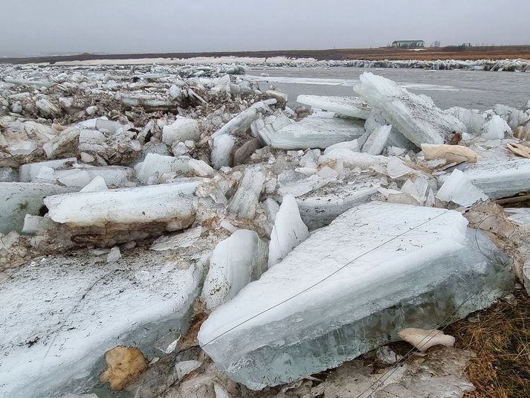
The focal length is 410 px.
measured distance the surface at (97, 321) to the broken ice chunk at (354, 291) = 1.63 m
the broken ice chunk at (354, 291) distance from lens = 2.49 m
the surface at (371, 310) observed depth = 2.43 m
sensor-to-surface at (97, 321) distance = 2.61 m
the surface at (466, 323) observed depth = 2.45 m
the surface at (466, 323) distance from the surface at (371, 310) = 0.58 m
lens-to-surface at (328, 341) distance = 2.37 m
